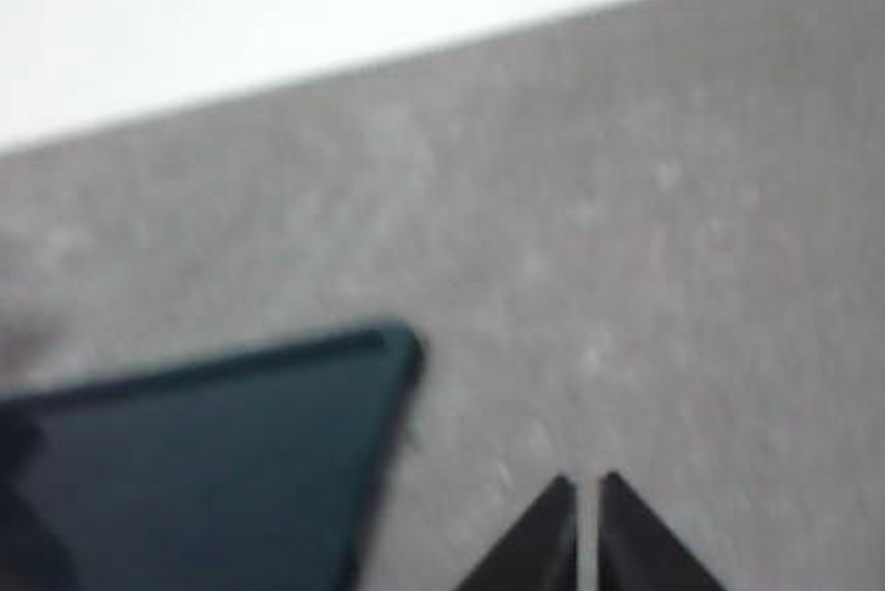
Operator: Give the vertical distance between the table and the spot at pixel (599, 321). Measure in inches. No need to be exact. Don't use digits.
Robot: Zero inches.
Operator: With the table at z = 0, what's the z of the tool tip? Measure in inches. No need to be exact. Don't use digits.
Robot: Five inches.
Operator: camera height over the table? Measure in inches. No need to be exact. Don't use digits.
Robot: Nine inches.
